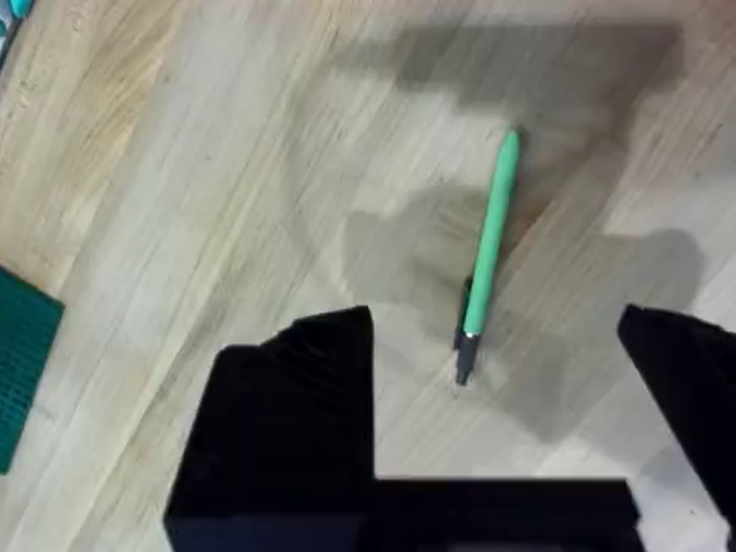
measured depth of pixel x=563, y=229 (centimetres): 30
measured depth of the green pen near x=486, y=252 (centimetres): 31
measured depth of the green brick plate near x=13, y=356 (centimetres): 40
